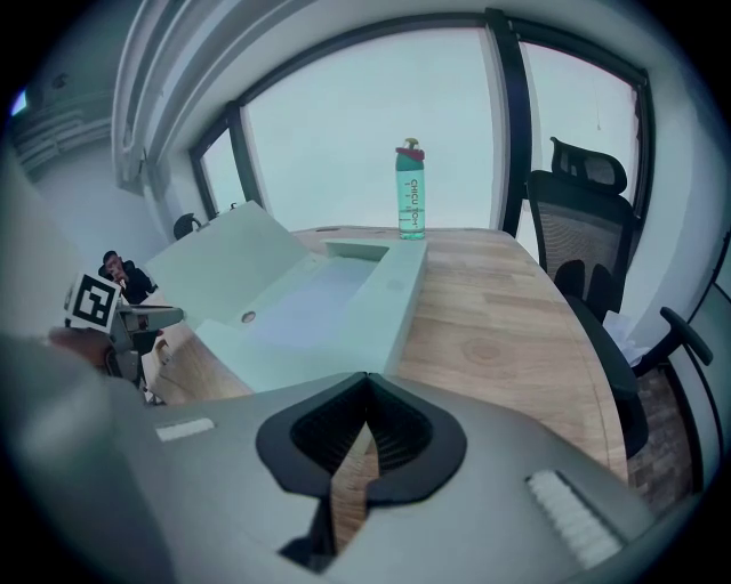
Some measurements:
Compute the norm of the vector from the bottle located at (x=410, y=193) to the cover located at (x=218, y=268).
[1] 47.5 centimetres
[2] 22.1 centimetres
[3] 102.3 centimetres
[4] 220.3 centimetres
[1]
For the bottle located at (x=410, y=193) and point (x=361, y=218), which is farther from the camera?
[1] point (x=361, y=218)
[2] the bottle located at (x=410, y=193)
[1]
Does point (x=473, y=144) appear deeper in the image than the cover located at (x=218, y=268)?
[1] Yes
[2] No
[1]
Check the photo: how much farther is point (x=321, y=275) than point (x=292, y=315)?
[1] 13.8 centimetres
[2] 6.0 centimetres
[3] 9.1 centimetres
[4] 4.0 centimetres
[3]
